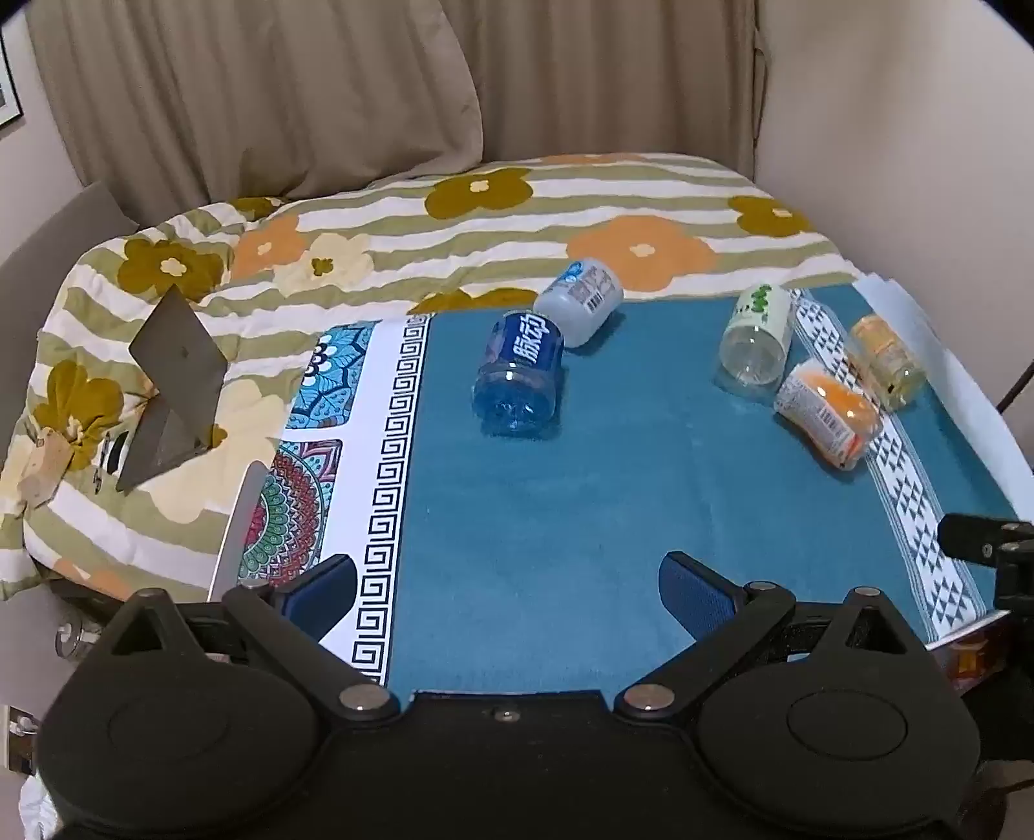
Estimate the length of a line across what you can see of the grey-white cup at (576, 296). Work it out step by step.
True size ≈ 5.8 cm
Edge pixels: (557, 278), (603, 323)
Size in pixels = √((603 − 557)² + (323 − 278)²) = 64 px
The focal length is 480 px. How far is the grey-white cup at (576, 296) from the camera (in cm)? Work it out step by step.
Depth = focal length × true size ÷ size in pixels = 480 × 5.8 ÷ 64 = 43.5 cm
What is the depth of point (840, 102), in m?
0.727
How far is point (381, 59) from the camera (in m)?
0.977
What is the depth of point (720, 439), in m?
0.366
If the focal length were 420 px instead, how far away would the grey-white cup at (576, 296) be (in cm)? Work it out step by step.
Depth = focal length × true size ÷ size in pixels = 420 × 5.8 ÷ 64 = 38.1 cm
